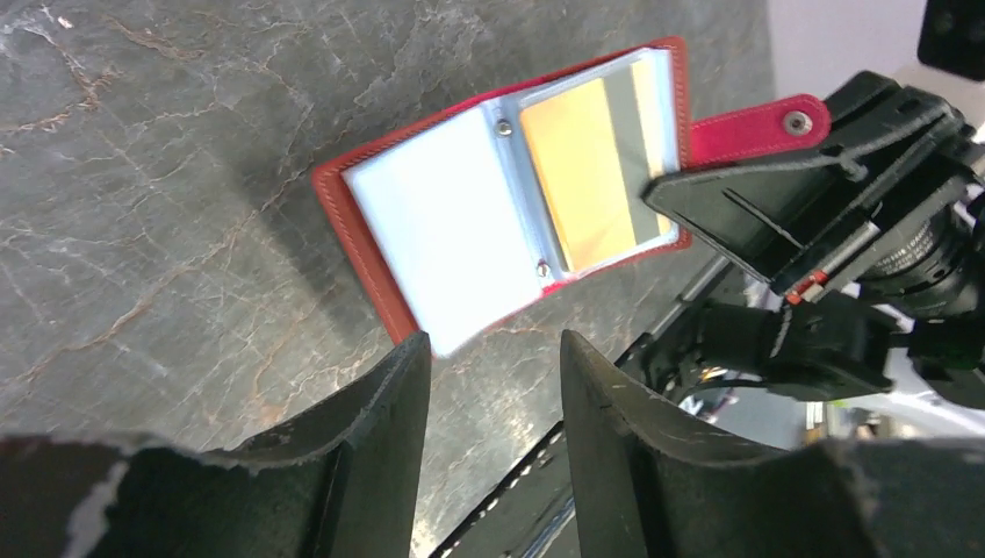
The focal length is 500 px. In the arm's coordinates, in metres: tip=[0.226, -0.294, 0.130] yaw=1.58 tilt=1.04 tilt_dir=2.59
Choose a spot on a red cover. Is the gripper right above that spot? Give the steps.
Red cover: pixel (740, 134)
Spot straight below the gripper: (326, 308)
Gap right in the picture ≈ 0.124 m
Gap up in the picture ≈ 0.076 m
Picture right, in the arm's axes = (cos(yaw), sin(yaw)) = (cos(1.58), sin(1.58)) = (-0.009, 1.000)
Picture up, in the arm's axes = (-sin(yaw), cos(yaw)) = (-1.000, -0.009)
Move = gap right × picture right + gap up × picture up = 0.124 × (-0.009, 1.000) + 0.076 × (-1.000, -0.009) = (-0.077, 0.123) m
Target = tip + move = (0.226, -0.294) + (-0.077, 0.123) = (0.149, -0.171) m
Length of the move = √((-0.077)² + 0.123²) = 0.145 m
Lined up (within 0.02 m)? 0.145 ≥ 0.02, so no
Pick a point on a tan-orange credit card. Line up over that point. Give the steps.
Tan-orange credit card: pixel (596, 142)
Spot straight below the gripper: (326, 308)
Gap right in the picture ≈ 0.074 m
Gap up in the picture ≈ 0.071 m
Picture right, in the arm's axes = (cos(yaw), sin(yaw)) = (cos(1.58), sin(1.58)) = (-0.009, 1.000)
Picture up, in the arm's axes = (-sin(yaw), cos(yaw)) = (-1.000, -0.009)
Move = gap right × picture right + gap up × picture up = 0.074 × (-0.009, 1.000) + 0.071 × (-1.000, -0.009) = (-0.072, 0.073) m
Target = tip + move = (0.226, -0.294) + (-0.072, 0.073) = (0.154, -0.221) m
Length of the move = √((-0.072)² + 0.073²) = 0.103 m
Already lined up (within 0.02 m)? 0.103 ≥ 0.02, so no
